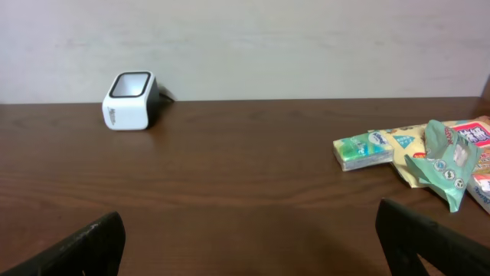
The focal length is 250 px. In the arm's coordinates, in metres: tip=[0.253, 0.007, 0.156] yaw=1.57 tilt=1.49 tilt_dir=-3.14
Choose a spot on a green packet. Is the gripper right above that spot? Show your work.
Green packet: pixel (442, 171)
Going straight down, the gripper lands: below the picture
Error right in the picture ≈ 0.254 m
Error up in the picture ≈ 0.192 m
Picture right, in the arm's axes = (cos(yaw), sin(yaw)) = (cos(1.57), sin(1.57)) = (0.001, 1.000)
Picture up, in the arm's axes = (-sin(yaw), cos(yaw)) = (-1.000, 0.001)
Move = error right × picture right + error up × picture up = 0.254 × (0.001, 1.000) + 0.192 × (-1.000, 0.001) = (-0.192, 0.254) m
Goal = tip + move = (0.253, 0.007) + (-0.192, 0.254) = (0.061, 0.261) m
Length of the move = √((-0.192)² + 0.254²) = 0.318 m
Lined up (within 0.02 m)? 0.318 ≥ 0.02, so no
